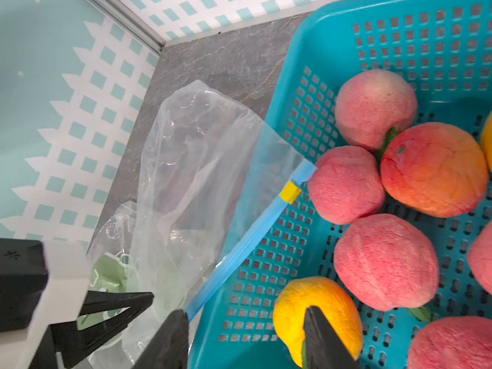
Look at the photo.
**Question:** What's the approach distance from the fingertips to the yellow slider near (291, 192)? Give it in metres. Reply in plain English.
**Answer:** The along-axis distance from the fingertips to the yellow slider near (291, 192) works out to 0.121 m.

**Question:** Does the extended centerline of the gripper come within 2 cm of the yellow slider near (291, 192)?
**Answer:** No.

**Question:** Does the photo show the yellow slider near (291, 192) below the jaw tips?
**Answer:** No.

